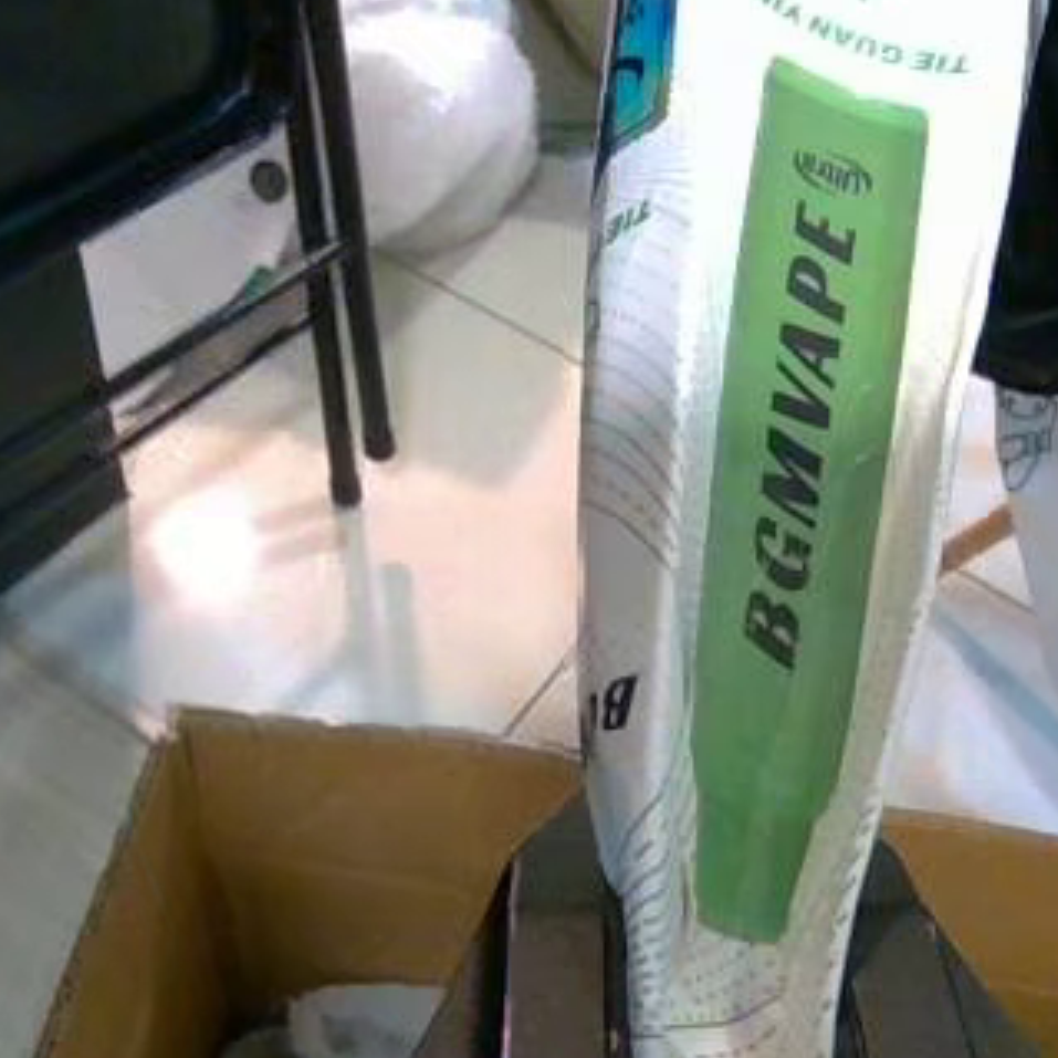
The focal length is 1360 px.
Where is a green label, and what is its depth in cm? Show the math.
Pixel: (840, 160)
Opposite edges: (743, 935), (845, 96)
Apparent span = √((845 − 743)² + (935 − 96)²) = 845 px
Physical span ≈ 4.5 cm
Distance from the camera = focal length × physical span ÷ apparent span = 1360 × 4.5 ÷ 845 = 7.2 cm
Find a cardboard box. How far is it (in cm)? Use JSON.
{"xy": [237, 926], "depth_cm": 55.3}
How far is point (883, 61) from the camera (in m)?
0.072
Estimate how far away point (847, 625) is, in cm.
6.9
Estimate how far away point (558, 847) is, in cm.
8.1
